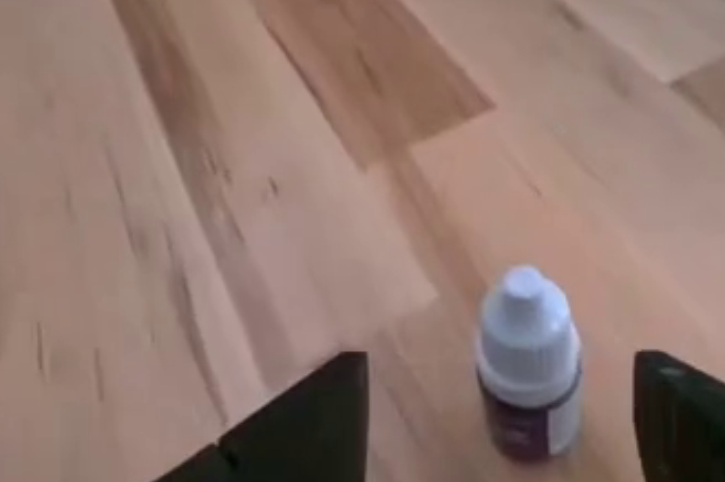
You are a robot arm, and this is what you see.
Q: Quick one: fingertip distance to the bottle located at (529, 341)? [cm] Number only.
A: 0.7
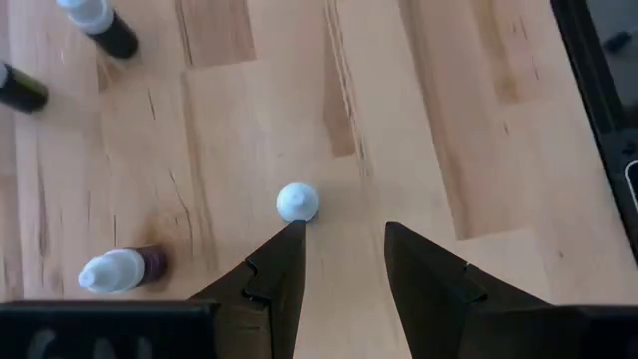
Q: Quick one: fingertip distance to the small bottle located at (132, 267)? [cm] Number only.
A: 9.2
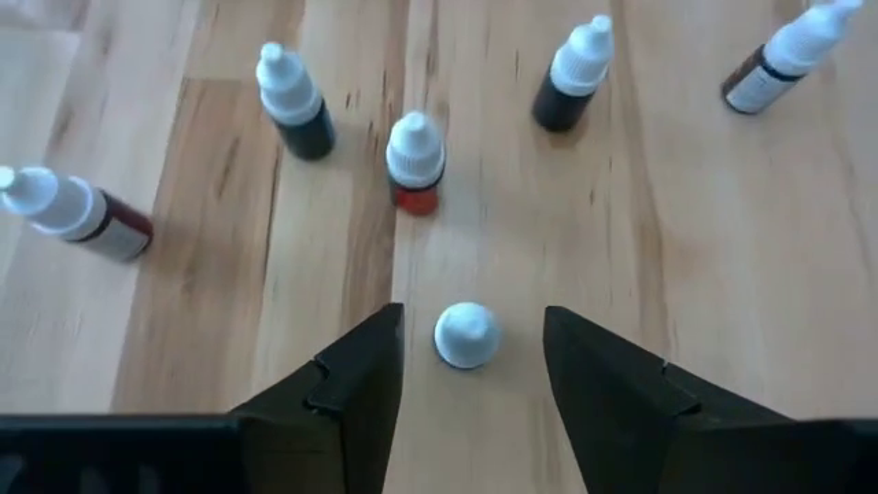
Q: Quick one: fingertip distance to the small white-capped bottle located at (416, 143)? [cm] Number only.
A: 5.4
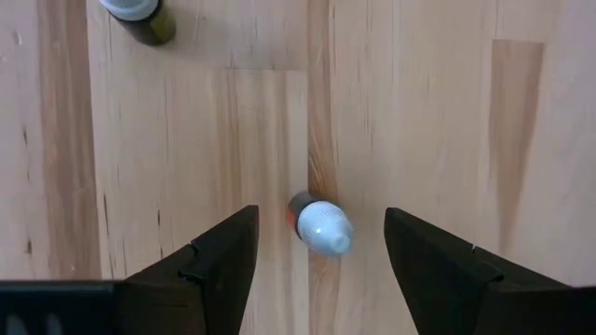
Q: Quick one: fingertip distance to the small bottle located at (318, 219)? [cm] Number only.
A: 0.9
